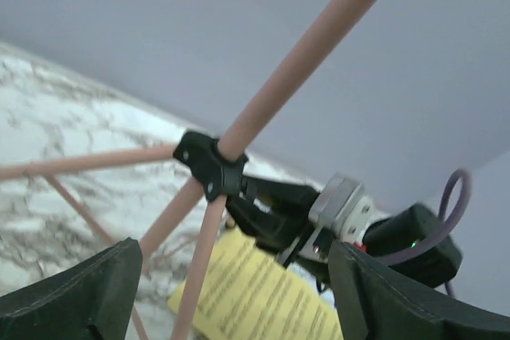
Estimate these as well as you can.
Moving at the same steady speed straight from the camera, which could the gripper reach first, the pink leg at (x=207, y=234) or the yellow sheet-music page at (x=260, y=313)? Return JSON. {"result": "the pink leg"}
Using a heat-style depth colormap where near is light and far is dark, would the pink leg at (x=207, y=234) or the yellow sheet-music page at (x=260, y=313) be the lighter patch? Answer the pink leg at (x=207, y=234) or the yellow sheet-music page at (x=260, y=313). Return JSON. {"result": "the pink leg"}
